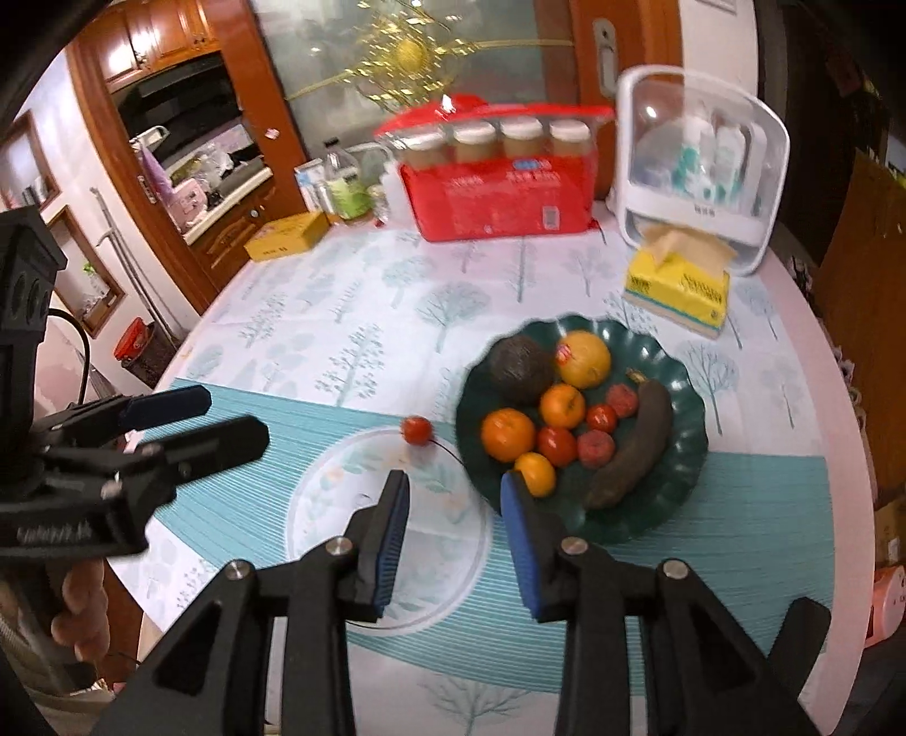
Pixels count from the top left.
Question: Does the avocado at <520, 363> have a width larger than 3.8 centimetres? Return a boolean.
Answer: True

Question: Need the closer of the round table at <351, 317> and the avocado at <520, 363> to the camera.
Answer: avocado

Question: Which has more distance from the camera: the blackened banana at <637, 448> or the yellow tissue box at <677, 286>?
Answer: yellow tissue box

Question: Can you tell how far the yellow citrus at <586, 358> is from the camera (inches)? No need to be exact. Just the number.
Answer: 11

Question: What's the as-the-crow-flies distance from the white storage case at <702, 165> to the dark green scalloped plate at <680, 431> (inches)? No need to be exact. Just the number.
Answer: 15

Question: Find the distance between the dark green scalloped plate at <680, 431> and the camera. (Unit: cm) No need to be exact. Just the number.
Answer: 26

